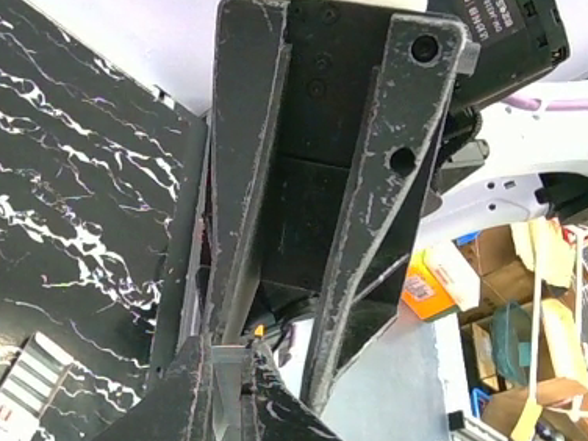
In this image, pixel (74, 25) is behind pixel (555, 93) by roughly 26.1 cm.
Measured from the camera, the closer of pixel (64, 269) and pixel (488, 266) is pixel (64, 269).
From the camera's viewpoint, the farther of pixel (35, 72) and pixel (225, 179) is pixel (35, 72).
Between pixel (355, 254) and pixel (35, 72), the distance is 54.2 cm.
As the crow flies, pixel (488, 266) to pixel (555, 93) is 269.7 cm.
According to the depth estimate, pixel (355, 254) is 17.3 cm from the camera.
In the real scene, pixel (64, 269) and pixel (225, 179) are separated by 39.7 cm, point to point.
